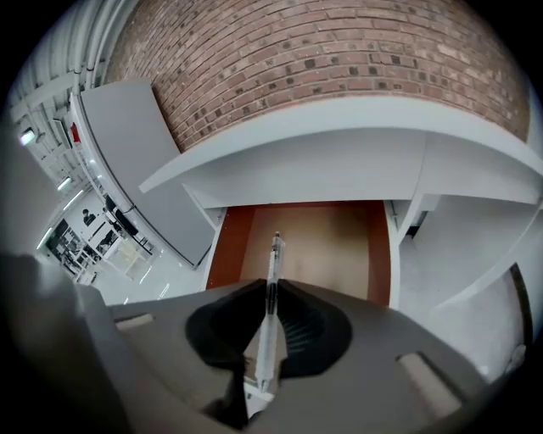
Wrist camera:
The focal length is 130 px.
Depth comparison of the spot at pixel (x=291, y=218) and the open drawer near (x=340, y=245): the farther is the spot at pixel (x=291, y=218).
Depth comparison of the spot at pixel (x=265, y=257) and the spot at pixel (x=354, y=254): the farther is the spot at pixel (x=265, y=257).
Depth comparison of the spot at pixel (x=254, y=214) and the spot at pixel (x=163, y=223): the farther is the spot at pixel (x=163, y=223).
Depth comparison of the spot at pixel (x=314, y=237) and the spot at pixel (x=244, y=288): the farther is the spot at pixel (x=314, y=237).
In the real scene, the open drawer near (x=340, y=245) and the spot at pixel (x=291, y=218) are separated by 0.13 meters, point to point.
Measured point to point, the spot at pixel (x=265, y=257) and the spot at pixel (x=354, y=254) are 0.19 meters apart.
